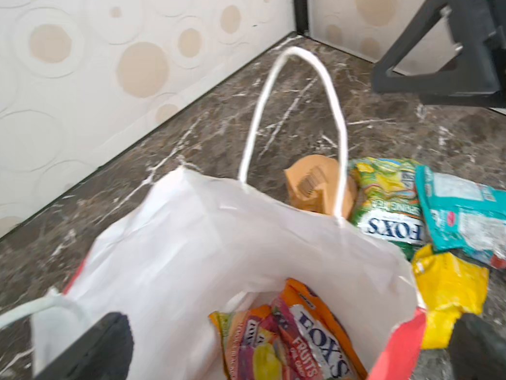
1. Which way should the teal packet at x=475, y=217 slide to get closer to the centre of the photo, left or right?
Left
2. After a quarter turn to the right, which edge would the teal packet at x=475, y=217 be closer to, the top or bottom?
Bottom
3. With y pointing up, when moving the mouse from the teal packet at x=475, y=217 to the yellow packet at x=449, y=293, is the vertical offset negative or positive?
Negative
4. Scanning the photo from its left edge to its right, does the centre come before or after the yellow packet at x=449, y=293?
Before
